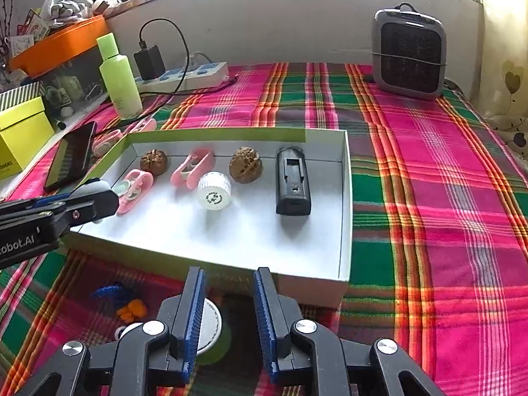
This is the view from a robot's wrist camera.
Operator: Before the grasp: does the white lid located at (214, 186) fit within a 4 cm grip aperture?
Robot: Yes
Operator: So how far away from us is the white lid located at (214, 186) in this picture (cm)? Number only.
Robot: 20.7
